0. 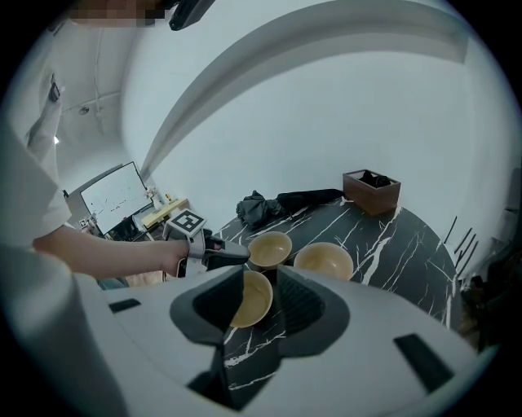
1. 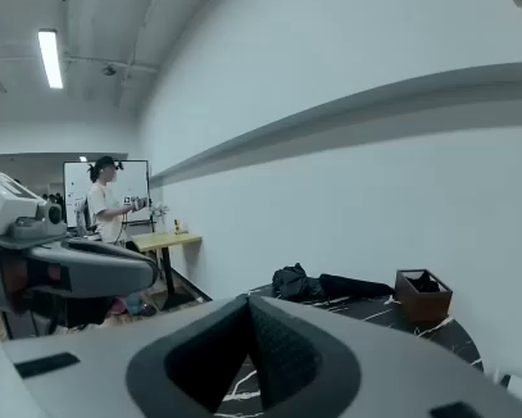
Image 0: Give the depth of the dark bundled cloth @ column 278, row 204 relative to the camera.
50.1 cm
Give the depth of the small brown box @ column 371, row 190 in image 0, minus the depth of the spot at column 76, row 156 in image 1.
-238.9 cm
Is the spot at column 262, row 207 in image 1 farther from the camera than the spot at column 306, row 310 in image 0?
yes
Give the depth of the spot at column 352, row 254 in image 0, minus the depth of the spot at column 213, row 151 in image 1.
-123.1 cm
